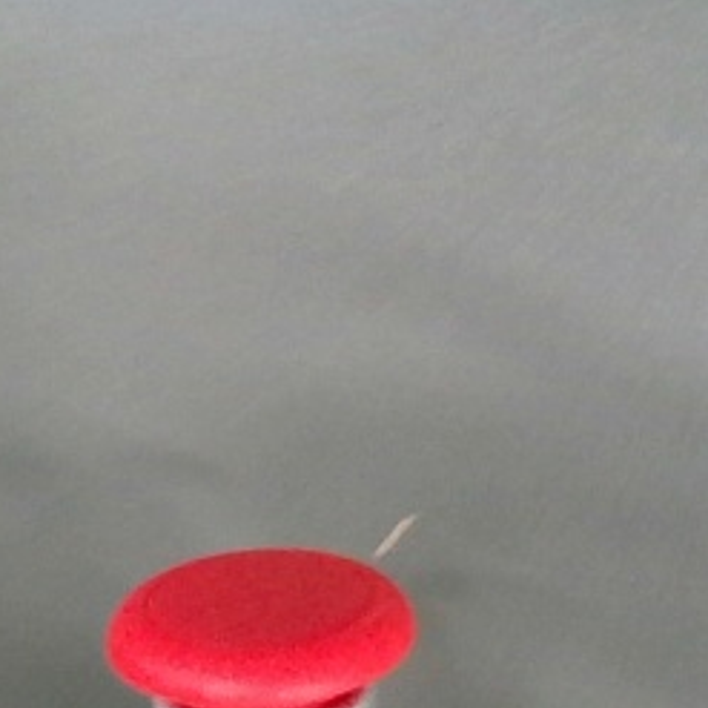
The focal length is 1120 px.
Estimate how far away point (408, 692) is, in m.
0.220
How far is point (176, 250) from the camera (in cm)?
19.7
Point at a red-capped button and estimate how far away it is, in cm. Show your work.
Position in the image: (253, 637)
Endpoints: (110, 637), (411, 637)
Span in pixels = 411 - 110 = 301 px
True span ≈ 3.8 cm
Distance from the camera = focal length × true span / span in pixels = 1120 × 3.8 / 301 = 14.1 cm
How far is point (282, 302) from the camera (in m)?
0.199
